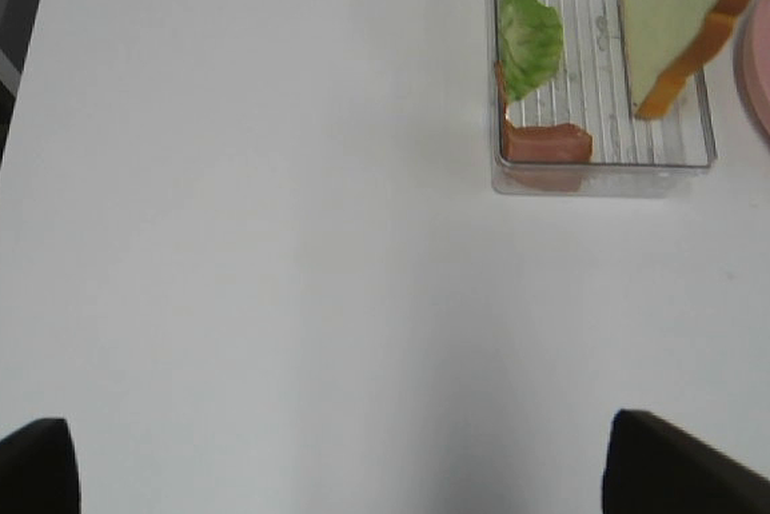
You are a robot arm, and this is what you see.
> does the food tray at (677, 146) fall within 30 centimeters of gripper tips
No
